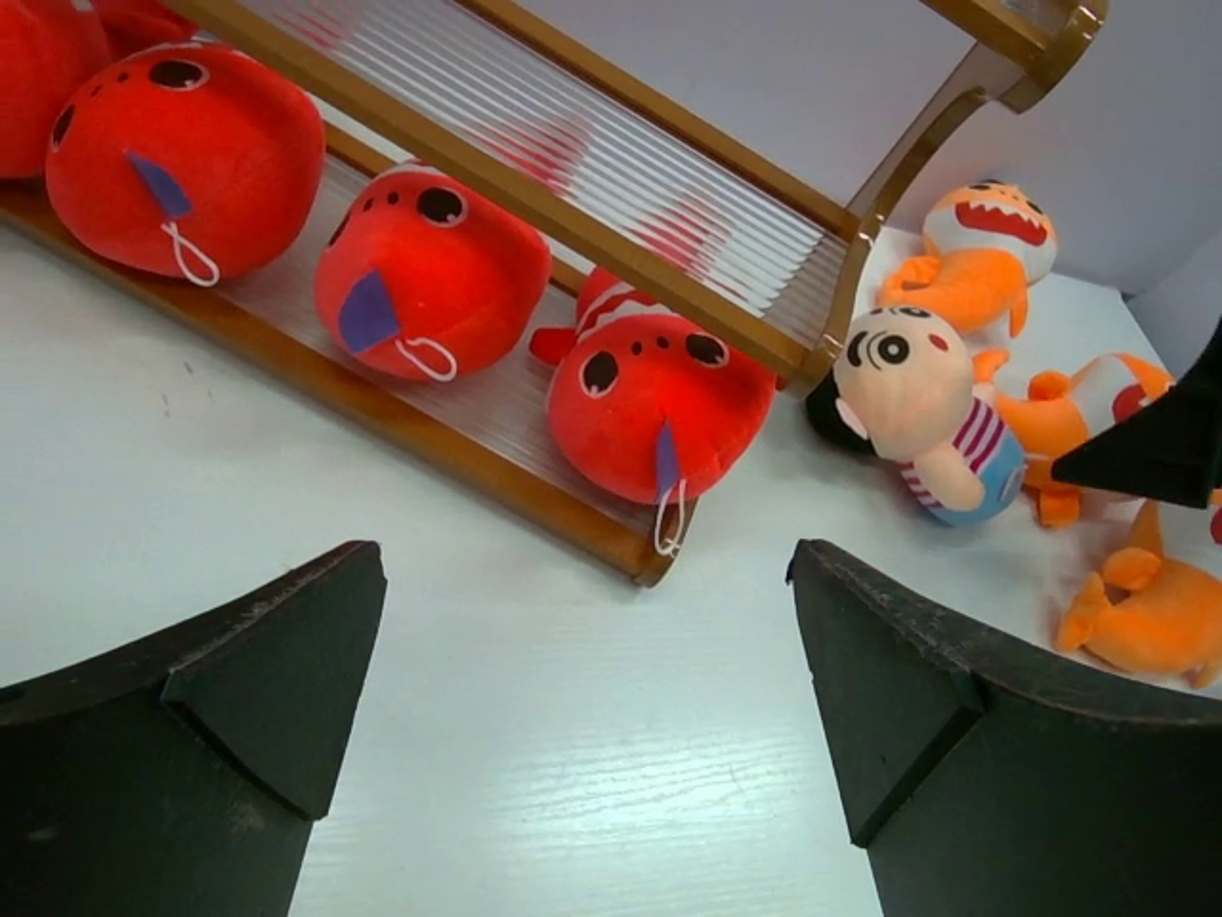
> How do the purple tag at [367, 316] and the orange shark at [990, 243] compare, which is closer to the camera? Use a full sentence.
For the purple tag at [367, 316] versus the orange shark at [990, 243], closer to the camera is the purple tag.
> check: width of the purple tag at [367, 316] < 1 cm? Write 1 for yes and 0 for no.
0
